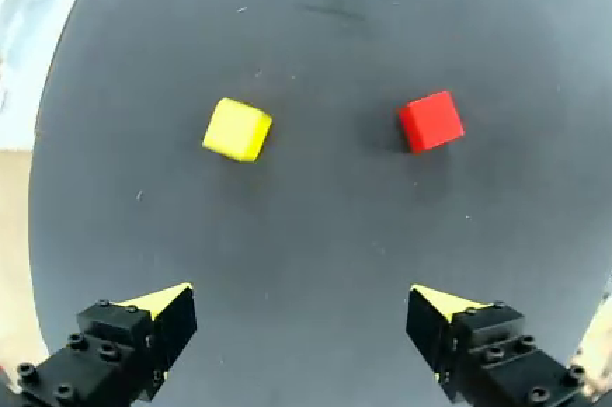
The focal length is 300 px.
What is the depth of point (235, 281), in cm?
22.0
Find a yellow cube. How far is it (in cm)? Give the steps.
Location: (237, 127)
Opposite edges: (227, 155), (247, 105)
Apparent span = √((247 − 227)² + (155 − 105)²) = 54 px
True span ≈ 3.4 cm
Distance from the camera = focal length × true span / apparent span = 300 × 3.4 / 54 = 18.9 cm
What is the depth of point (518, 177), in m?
0.19
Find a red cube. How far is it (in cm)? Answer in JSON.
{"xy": [431, 122], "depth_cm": 16.7}
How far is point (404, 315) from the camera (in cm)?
20.5
